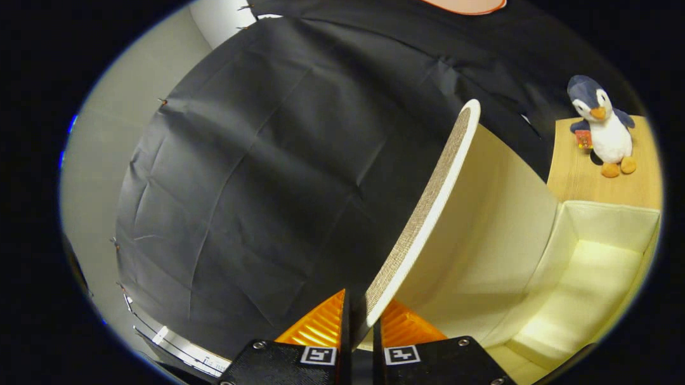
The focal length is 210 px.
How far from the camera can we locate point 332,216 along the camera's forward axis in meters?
0.619

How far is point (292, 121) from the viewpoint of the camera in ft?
2.111

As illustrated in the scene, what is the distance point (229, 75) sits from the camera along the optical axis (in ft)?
2.177

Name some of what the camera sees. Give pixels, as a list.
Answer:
- penguin plush (602,128)
- storage box lid (422,216)
- wooden counter (640,184)

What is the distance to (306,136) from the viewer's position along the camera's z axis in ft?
2.097

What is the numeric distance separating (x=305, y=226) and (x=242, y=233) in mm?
219

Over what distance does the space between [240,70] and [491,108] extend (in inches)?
39.76

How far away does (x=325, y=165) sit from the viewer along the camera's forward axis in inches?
24.87

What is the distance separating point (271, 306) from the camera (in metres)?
0.599

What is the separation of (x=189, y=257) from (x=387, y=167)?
2.718ft

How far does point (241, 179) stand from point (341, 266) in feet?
1.492

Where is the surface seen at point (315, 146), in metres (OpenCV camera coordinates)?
(-0.086, -0.167, 0.636)

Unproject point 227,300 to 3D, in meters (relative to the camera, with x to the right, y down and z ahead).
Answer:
(-0.453, 0.456, 0.600)

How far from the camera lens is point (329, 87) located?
25.39 inches

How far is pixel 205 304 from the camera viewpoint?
0.597 metres
